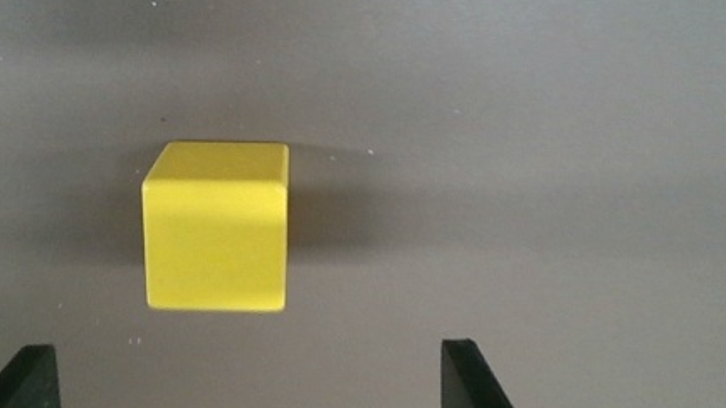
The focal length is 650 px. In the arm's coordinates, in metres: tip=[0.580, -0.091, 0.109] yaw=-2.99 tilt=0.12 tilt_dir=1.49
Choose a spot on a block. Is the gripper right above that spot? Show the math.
Block: at (215, 195)
Spot straight below the gripper: (265, 248)
Offset right in the image ≈ -0.016 m
Offset up in the image ≈ 0.019 m
Image right, in the arm's axes = (cos(yaw), sin(yaw)) = (cos(-2.99), sin(-2.99)) = (-0.989, -0.151)
Image up, in the arm's axes = (-sin(yaw), cos(yaw)) = (0.151, -0.989)
Move = offset right * image right + offset up * image up = -0.016 * (-0.989, -0.151) + 0.019 * (0.151, -0.989) = (0.019, -0.016) m
Goal = tip + move = (0.580, -0.091) + (0.019, -0.016) = (0.599, -0.107) m
Length of the move = sqrt(0.019^2 + (-0.016)^2) = 0.025 m
Lined up (within 0.02 m)? 0.025 >= 0.02, so no
